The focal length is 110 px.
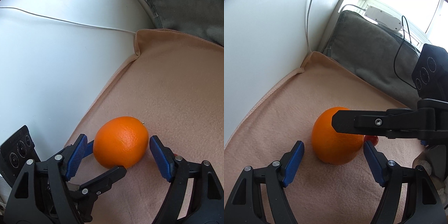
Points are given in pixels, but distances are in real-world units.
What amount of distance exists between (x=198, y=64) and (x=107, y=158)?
0.191 metres

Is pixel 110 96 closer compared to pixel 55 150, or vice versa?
pixel 110 96

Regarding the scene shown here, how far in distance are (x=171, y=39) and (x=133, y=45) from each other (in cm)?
8.6

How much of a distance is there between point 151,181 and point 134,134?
70 mm

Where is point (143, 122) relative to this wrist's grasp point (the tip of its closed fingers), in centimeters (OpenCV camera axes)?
(3.7, -1.8, 1.9)

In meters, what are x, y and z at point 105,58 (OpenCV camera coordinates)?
(-0.014, -0.105, 0.189)

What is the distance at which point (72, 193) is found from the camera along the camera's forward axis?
0.263 ft

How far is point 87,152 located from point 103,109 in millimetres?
91

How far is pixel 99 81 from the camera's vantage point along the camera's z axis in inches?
8.30

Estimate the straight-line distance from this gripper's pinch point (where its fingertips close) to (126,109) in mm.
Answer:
62

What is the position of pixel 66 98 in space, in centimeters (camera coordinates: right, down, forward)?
(-8.9, -2.6, 19.2)

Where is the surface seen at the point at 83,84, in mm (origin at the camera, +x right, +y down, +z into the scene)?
(-56, -53, 196)

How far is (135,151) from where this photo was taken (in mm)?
107

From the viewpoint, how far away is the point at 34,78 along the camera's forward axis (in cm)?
13.9

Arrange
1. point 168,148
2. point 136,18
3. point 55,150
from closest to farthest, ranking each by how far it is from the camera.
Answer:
1. point 168,148
2. point 136,18
3. point 55,150

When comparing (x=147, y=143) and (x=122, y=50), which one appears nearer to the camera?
(x=147, y=143)

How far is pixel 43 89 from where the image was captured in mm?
158

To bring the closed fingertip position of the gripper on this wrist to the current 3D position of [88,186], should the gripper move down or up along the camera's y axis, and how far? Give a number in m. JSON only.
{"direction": "down", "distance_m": 0.043}

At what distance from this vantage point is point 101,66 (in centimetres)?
19.4

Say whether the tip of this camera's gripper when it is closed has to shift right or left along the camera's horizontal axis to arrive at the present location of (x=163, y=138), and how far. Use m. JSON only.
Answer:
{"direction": "right", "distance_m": 0.058}

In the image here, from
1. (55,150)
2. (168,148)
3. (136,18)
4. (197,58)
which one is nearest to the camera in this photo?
(168,148)

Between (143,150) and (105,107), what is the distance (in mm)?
122

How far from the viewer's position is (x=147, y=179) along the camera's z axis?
0.365 feet

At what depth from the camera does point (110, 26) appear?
0.154m

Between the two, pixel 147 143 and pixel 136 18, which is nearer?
pixel 147 143

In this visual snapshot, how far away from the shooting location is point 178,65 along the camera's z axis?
13.9cm
